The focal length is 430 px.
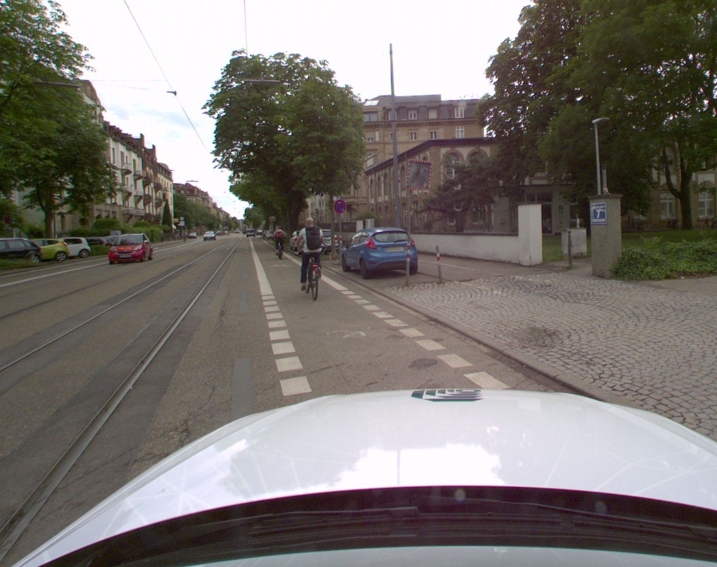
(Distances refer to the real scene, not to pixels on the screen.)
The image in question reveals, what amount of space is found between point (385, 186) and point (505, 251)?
33875mm

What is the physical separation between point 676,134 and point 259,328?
1436cm

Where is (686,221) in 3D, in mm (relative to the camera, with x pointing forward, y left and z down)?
(23471, -20981, -3670)

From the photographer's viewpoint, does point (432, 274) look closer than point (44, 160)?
Yes

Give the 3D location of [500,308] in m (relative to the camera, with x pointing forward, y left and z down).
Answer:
(7.42, -2.58, 0.47)

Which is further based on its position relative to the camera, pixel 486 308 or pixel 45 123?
pixel 45 123

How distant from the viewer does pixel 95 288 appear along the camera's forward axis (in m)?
13.4

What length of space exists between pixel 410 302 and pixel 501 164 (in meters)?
19.7

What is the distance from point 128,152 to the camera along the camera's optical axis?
79.5 metres

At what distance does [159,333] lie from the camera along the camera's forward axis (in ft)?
23.0

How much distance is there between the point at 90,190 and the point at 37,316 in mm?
32881

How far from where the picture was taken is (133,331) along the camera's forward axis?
7.29 metres

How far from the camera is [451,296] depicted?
8.83m

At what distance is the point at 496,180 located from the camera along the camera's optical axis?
27.8 metres

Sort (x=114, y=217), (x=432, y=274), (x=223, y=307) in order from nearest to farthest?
(x=223, y=307), (x=432, y=274), (x=114, y=217)

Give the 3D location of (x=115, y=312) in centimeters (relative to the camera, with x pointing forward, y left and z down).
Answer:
(916, 440, 47)

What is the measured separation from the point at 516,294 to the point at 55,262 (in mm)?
27421

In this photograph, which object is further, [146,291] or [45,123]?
[45,123]

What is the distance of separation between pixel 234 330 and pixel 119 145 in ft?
261

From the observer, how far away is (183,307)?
9.21 m

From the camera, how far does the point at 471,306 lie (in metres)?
7.75

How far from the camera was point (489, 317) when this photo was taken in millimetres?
6870

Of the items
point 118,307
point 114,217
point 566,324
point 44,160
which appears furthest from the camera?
point 114,217
